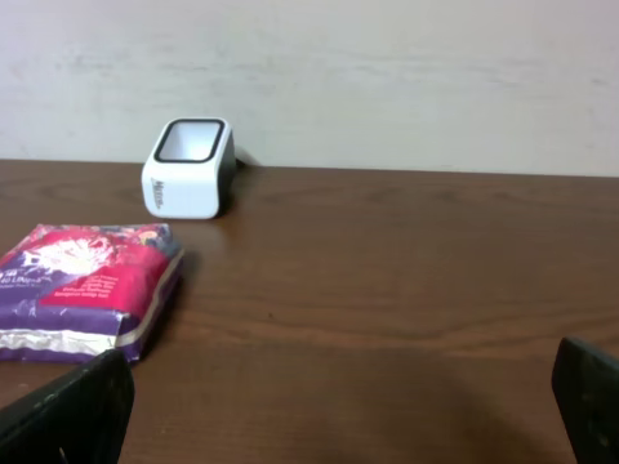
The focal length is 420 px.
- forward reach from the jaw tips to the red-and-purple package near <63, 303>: 6 inches
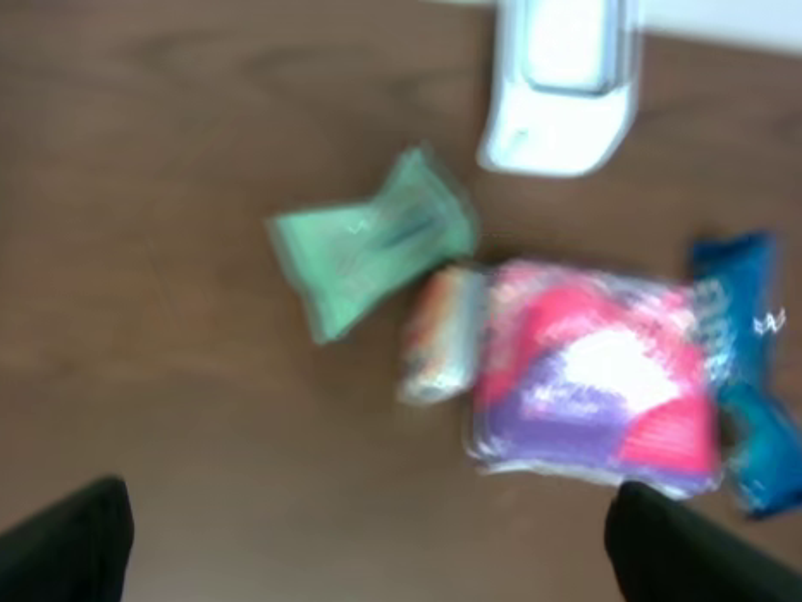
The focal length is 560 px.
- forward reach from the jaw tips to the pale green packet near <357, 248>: 10 inches
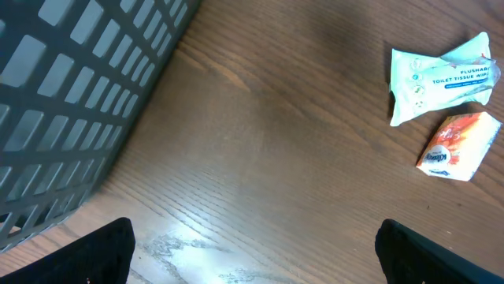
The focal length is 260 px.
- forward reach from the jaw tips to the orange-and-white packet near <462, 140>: 7 inches
